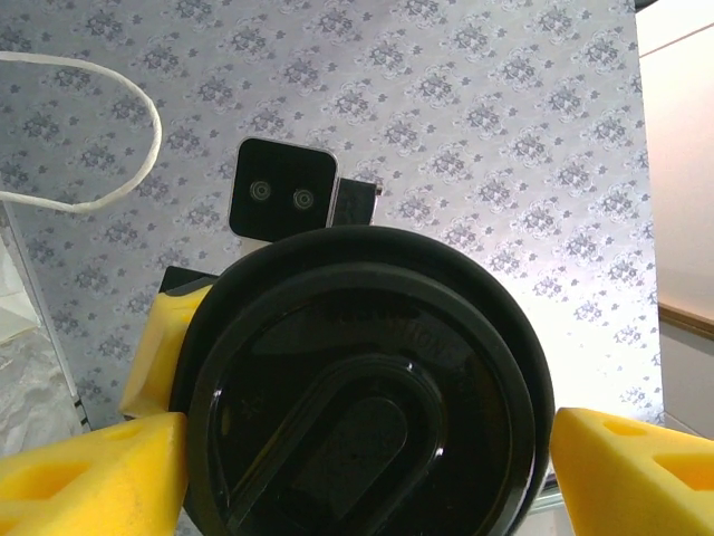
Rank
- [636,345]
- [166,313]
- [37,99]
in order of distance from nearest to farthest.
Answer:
1. [166,313]
2. [37,99]
3. [636,345]

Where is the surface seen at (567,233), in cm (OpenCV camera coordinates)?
(33.7, -5.7, 71.8)

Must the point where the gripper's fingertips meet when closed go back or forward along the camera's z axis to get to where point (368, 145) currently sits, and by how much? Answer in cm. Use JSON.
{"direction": "forward", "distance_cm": 58.0}

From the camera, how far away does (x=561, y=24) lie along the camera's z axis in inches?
26.01

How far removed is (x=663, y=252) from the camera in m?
1.708

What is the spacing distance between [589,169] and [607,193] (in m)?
0.052

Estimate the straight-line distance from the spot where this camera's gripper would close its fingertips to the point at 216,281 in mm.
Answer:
47

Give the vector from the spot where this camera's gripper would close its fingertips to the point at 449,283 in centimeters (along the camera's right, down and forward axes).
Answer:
(1.8, -3.2, 0.4)

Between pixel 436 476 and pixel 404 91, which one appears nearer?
pixel 436 476

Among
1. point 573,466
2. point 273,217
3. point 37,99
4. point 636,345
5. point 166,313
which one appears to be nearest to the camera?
point 573,466

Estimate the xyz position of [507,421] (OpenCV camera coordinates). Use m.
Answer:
(0.030, 0.031, 0.089)

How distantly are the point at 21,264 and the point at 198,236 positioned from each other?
23.1 cm

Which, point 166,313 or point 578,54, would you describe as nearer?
point 166,313

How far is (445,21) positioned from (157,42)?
1.386 ft

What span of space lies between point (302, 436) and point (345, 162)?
620 millimetres

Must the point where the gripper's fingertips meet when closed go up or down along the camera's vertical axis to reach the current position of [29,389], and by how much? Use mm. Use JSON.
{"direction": "down", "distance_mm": 118}

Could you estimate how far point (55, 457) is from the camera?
0.072 meters

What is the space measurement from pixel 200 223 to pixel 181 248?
0.049 meters

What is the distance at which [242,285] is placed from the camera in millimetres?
96

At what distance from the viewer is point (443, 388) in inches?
3.51

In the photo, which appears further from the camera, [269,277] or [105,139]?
[105,139]

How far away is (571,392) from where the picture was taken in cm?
76.7

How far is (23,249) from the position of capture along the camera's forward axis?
25.48 inches

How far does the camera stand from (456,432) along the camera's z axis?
0.292 feet

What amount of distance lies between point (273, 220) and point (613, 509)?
5.90 inches

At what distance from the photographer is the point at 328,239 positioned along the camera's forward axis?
0.097 m

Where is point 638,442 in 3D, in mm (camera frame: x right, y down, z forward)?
(46, 29, 72)
